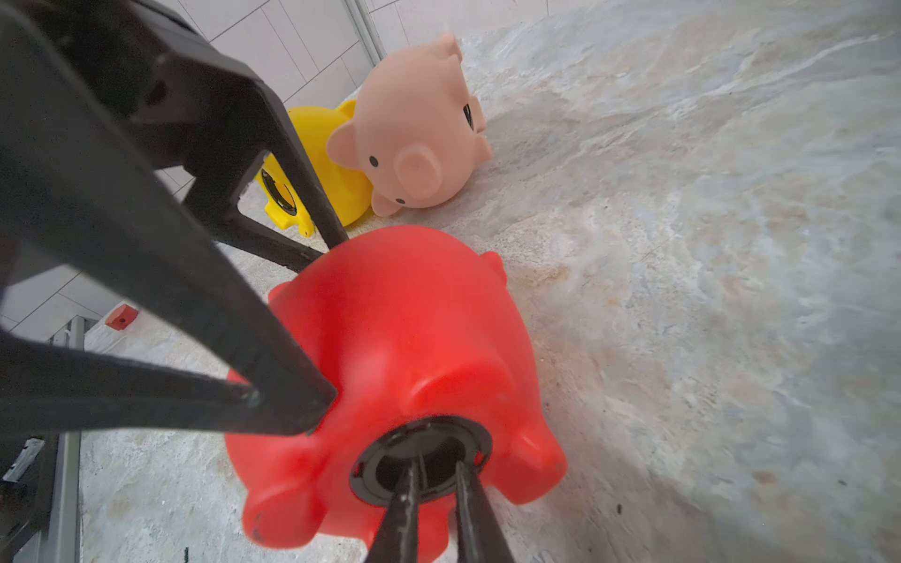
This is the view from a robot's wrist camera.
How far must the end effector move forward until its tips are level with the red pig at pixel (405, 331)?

1.1 cm.

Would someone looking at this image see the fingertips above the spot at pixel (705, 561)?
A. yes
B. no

A

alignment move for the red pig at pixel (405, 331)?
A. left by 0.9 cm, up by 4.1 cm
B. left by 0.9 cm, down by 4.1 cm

A

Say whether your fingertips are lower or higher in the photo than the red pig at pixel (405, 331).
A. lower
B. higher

A

